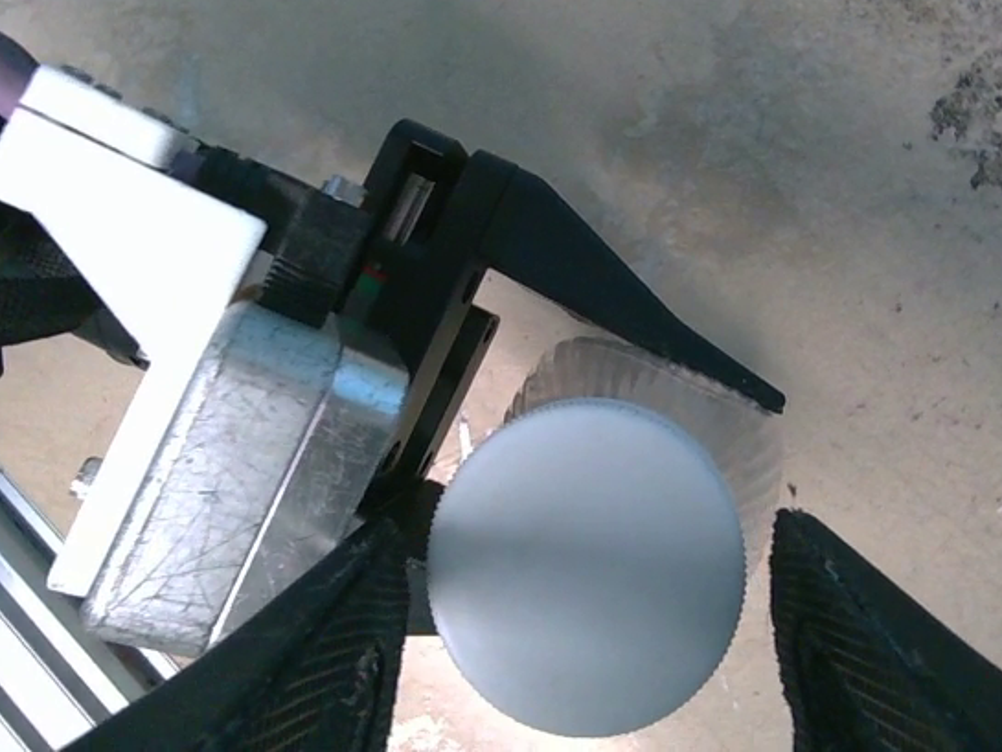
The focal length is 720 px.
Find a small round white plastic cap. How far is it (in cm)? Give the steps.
Position in the image: (587, 565)
Opposite edges: (427, 567), (743, 567)
Size in pixels = 743 - 427 = 316 px
Actual size: about 4.0 cm
Distance from the camera = focal length * actual size / size in pixels = 720 * 4.0 / 316 = 9.1 cm
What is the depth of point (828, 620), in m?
0.073
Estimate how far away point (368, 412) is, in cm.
8.5
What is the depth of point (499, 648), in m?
0.089
